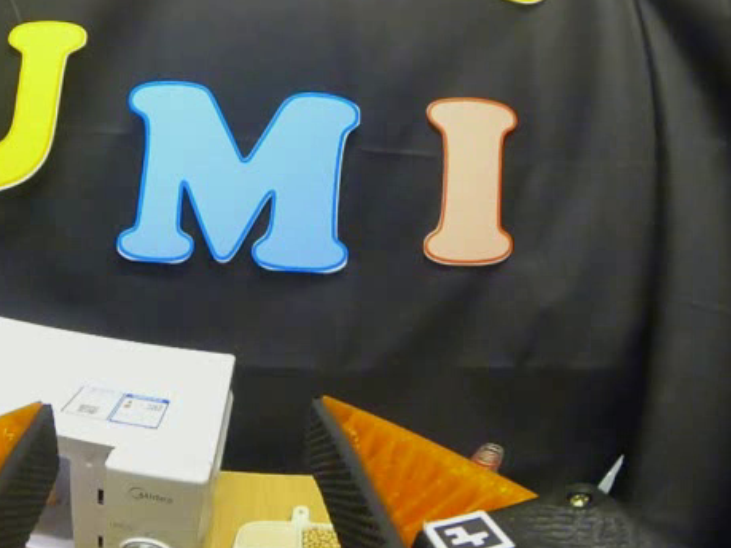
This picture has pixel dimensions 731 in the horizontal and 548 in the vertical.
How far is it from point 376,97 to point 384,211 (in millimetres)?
182

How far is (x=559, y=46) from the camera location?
29.58 inches

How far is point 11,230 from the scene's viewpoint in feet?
1.853

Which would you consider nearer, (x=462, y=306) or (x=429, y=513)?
(x=429, y=513)

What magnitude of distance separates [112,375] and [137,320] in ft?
0.732

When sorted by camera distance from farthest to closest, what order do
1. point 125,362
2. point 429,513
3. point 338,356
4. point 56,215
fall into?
point 338,356
point 56,215
point 125,362
point 429,513

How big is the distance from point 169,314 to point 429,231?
388 millimetres

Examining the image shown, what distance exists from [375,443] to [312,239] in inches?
22.51

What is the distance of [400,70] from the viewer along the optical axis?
691 millimetres

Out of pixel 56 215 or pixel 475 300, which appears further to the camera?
pixel 475 300

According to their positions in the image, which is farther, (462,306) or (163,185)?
(462,306)

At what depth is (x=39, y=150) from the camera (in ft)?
1.809

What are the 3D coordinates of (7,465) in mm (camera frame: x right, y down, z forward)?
(-79, 58, 92)

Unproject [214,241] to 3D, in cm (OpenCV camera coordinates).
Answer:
(-20.1, -4.8, 65.3)

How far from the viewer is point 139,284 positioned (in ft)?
2.076

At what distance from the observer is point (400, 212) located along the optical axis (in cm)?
71.6

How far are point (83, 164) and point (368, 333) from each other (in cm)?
48.1

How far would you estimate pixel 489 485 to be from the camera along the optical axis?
111 millimetres

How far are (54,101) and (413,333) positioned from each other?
2.077 ft

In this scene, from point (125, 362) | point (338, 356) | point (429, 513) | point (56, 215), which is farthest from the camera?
point (338, 356)

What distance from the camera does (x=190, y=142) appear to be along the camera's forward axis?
0.621 metres

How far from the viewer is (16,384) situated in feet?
1.176

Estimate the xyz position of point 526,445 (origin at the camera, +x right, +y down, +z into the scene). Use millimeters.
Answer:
(306, 339, 822)
